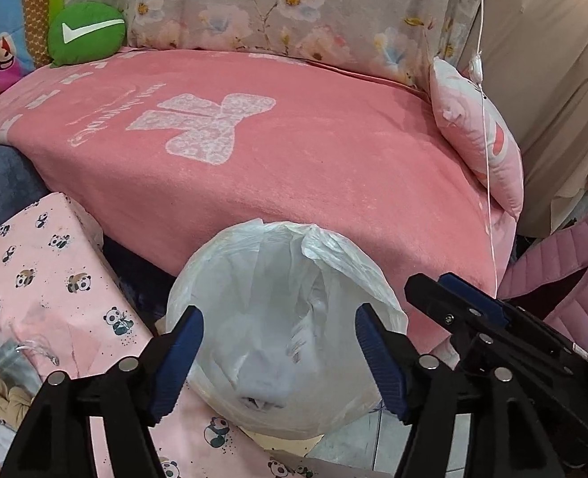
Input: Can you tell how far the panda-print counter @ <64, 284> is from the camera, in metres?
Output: 0.239 meters
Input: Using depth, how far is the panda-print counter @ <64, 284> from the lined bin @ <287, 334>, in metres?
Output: 0.374 meters
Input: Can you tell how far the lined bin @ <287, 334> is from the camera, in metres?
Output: 0.479 meters
